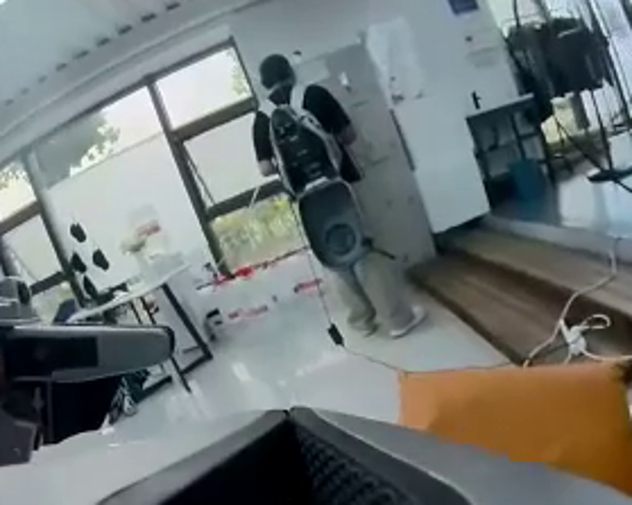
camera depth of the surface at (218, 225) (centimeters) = 332.3
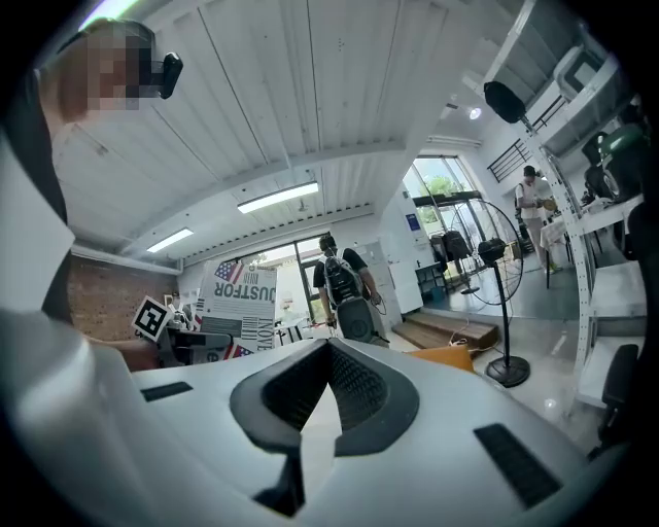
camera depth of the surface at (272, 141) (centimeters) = 153.1
